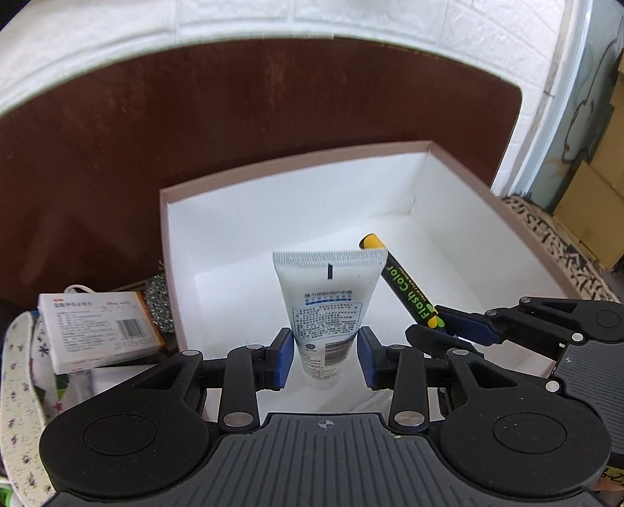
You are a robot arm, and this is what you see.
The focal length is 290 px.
From the viewpoint of this photo, the small printed carton near (98, 331) is 19 centimetres away.
The point at (232, 218) lies at roughly 27 centimetres from the camera.
The soft white plastic tube near (327, 307) has a depth from the camera of 13 centimetres.
The distance between the lens and the wiry steel scourer near (158, 300) is 25 centimetres.
Measured from the camera, the closer of the point at (549, 107) and the point at (540, 192) is the point at (549, 107).
The 3D distance between the wiry steel scourer near (158, 300) and the point at (364, 490) comes to 26 centimetres.
The picture puts the point at (364, 490) at a depth of 4 centimetres.
In the depth comparison of the point at (364, 163) and the point at (546, 117), the closer one is the point at (364, 163).
